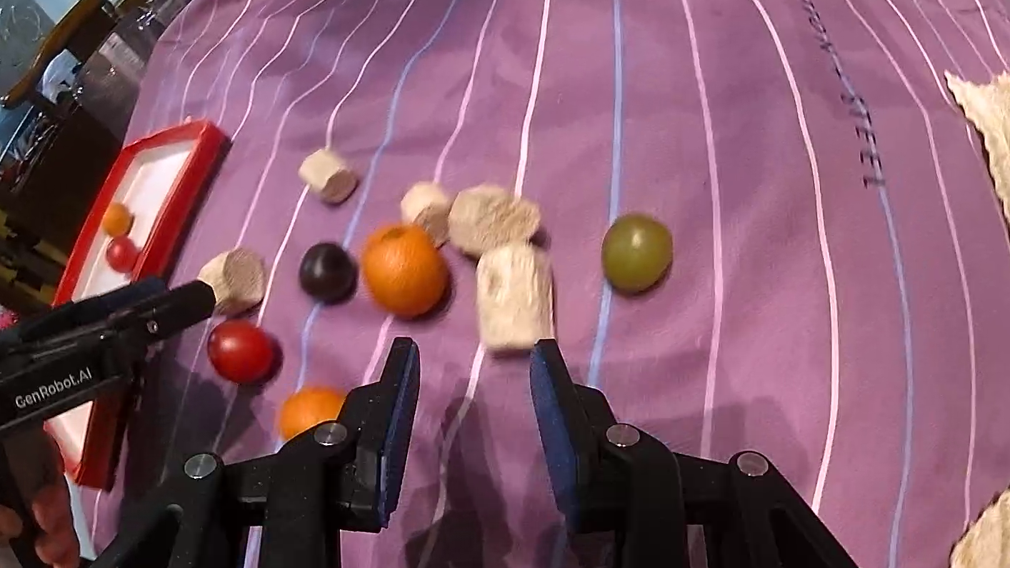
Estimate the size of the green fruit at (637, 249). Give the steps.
Physical size ≈ 2.8 cm
Edges: (637, 213), (637, 293)
Size in the image = 293 - 213 = 80 px
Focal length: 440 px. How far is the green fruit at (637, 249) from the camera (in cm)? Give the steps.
Depth = focal length · physical size / size in the image = 440 · 2.8 / 80 = 15.4 cm
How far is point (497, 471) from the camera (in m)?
0.14
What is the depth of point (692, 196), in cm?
16.0
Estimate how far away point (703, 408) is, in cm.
12.3
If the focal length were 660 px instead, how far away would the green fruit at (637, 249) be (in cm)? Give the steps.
Depth = focal length · physical size / size in the image = 660 · 2.8 / 80 = 23.1 cm
